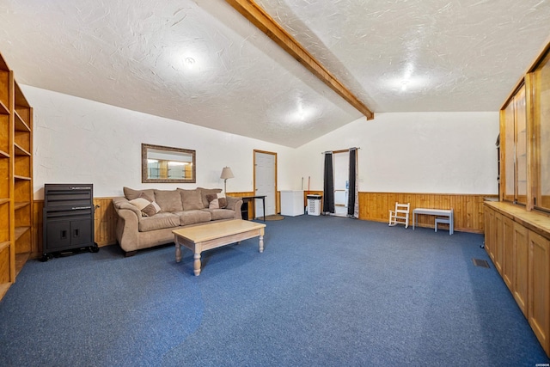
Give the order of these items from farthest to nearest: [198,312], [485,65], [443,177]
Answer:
1. [443,177]
2. [485,65]
3. [198,312]

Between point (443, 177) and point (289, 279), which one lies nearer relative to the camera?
point (289, 279)

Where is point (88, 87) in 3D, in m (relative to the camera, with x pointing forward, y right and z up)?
(3.09, -2.65, 1.37)

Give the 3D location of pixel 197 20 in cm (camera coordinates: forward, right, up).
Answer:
(228, -82, 171)

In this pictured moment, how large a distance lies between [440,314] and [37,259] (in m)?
4.64

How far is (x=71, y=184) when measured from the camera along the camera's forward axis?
3053 mm

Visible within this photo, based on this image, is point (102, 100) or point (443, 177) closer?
point (102, 100)

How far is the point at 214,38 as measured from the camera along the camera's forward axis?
253 cm

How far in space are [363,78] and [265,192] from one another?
3.95m

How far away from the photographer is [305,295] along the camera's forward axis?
77.9 inches

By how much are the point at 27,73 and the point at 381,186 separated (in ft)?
22.1

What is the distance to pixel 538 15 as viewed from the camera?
1.99m

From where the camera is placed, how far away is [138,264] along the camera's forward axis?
2.76 meters

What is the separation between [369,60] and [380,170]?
10.9ft

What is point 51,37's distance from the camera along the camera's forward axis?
222 centimetres

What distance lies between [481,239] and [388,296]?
3.35 metres

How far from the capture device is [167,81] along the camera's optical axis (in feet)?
10.3

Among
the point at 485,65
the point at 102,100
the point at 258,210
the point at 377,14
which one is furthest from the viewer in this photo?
the point at 258,210

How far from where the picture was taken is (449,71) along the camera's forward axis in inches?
122

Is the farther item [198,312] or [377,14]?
[377,14]

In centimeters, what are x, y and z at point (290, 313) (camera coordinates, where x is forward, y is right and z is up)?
(171, 13, -102)

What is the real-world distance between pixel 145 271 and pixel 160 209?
4.53ft

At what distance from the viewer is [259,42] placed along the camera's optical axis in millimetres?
2727
